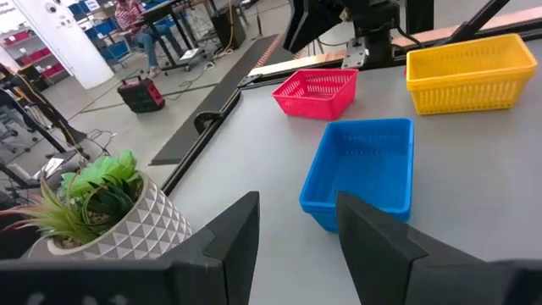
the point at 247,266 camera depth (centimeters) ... 8.1
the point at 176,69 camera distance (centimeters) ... 418.1
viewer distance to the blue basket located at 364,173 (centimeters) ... 39.9
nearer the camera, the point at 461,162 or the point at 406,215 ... point at 406,215
